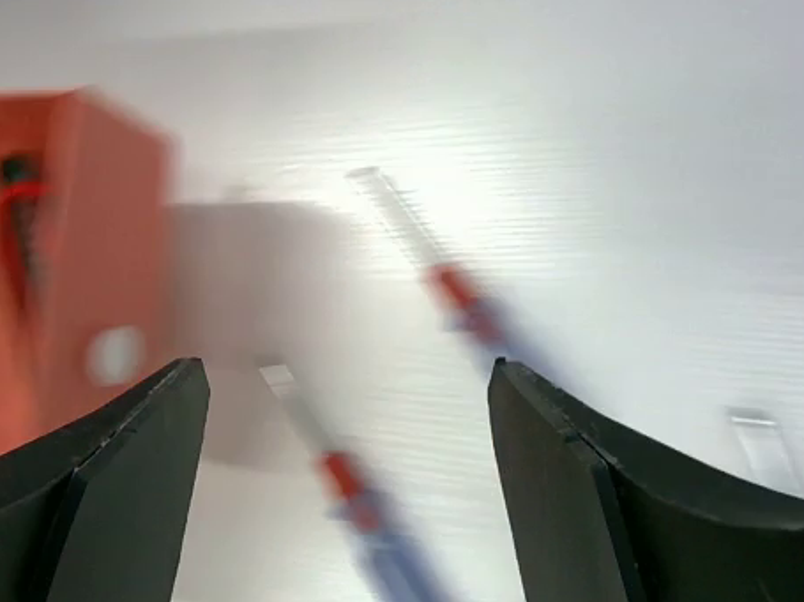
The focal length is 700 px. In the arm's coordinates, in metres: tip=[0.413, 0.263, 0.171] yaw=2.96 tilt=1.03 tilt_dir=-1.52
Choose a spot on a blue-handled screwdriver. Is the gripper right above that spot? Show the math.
Blue-handled screwdriver: pixel (398, 572)
Where the gripper would land: (490, 372)
Gap right in the picture ≈ -0.042 m
Gap up in the picture ≈ -0.088 m
Picture right, in the arm's axes = (cos(yaw), sin(yaw)) = (cos(2.96), sin(2.96)) = (-0.984, 0.181)
Picture up, in the arm's axes = (-sin(yaw), cos(yaw)) = (-0.181, -0.984)
Move = gap right × picture right + gap up × picture up = -0.042 × (-0.984, 0.181) + (-0.088) × (-0.181, -0.984) = (0.057, 0.079) m
Target = tip + move = (0.413, 0.263) + (0.057, 0.079) = (0.470, 0.342) m
Distance to move = √(0.057² + 0.079²) = 0.097 m
Lined up (within 0.02 m)? 0.097 ≥ 0.02, so no
